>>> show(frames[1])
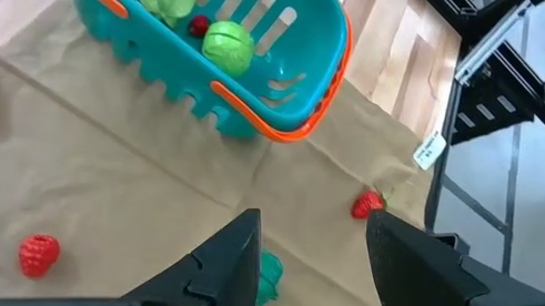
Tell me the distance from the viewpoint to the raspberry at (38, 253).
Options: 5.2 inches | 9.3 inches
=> 9.3 inches
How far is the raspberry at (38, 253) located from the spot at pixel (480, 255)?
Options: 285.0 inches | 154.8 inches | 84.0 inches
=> 84.0 inches
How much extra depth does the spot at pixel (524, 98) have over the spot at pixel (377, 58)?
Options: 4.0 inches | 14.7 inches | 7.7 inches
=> 7.7 inches
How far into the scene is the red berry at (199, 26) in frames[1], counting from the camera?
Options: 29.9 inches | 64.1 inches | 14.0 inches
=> 14.0 inches
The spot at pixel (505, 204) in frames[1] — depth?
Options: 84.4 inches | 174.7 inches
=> 84.4 inches
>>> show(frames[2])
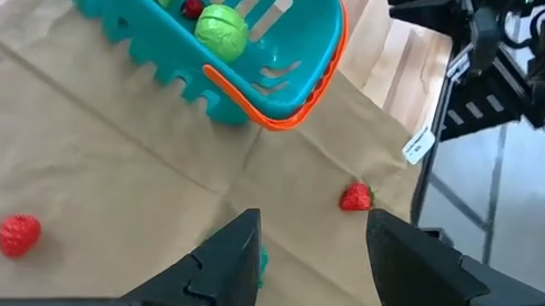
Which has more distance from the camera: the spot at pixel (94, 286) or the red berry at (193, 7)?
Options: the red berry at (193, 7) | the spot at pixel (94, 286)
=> the red berry at (193, 7)
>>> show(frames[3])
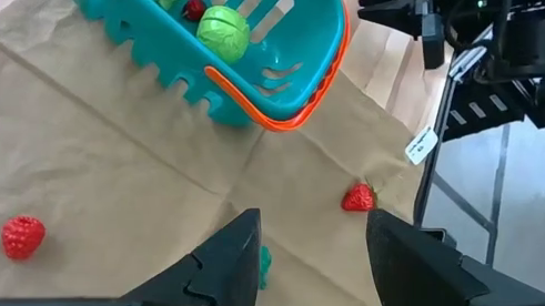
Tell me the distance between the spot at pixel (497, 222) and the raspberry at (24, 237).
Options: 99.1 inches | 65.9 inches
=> 99.1 inches
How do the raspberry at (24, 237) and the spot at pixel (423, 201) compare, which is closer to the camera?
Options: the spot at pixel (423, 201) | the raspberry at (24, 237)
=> the raspberry at (24, 237)
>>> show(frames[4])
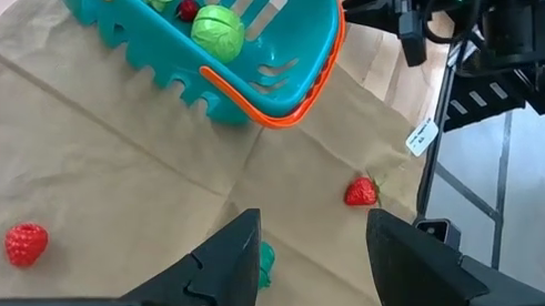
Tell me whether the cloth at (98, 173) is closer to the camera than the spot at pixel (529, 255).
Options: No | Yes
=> Yes
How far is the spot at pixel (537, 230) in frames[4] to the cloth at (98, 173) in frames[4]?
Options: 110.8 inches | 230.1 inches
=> 110.8 inches
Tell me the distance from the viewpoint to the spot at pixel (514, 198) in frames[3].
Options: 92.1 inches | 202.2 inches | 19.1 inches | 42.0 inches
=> 92.1 inches
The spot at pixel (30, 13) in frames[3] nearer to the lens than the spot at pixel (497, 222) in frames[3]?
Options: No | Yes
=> Yes
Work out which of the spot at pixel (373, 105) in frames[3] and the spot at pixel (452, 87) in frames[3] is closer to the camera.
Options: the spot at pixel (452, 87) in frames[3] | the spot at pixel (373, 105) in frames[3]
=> the spot at pixel (373, 105) in frames[3]
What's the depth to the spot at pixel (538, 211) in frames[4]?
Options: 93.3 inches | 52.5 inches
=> 93.3 inches
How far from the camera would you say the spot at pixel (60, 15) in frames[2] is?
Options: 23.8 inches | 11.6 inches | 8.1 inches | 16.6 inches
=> 11.6 inches
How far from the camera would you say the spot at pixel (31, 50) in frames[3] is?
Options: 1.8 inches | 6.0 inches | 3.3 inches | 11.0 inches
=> 11.0 inches
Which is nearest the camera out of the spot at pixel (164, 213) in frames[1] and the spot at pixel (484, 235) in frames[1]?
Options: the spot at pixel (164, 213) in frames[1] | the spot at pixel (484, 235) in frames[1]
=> the spot at pixel (164, 213) in frames[1]
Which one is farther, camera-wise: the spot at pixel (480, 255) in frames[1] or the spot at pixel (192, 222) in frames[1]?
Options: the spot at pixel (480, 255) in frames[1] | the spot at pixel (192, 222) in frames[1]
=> the spot at pixel (480, 255) in frames[1]
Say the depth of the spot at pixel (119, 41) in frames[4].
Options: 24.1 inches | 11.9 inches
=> 11.9 inches
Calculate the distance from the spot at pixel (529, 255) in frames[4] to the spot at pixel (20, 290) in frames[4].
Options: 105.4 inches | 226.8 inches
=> 105.4 inches
